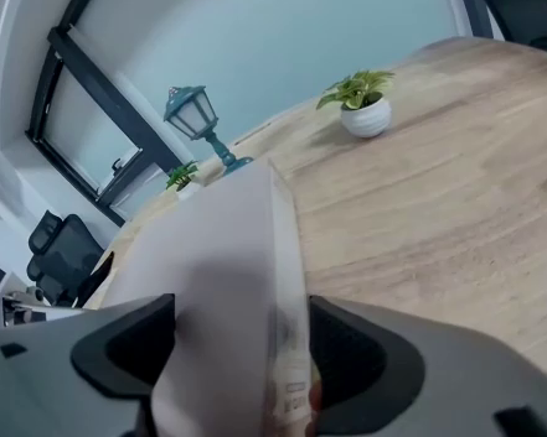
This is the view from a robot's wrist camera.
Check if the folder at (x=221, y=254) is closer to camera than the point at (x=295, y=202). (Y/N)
Y
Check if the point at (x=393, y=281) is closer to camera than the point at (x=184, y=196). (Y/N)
Y
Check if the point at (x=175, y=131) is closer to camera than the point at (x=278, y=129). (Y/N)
N
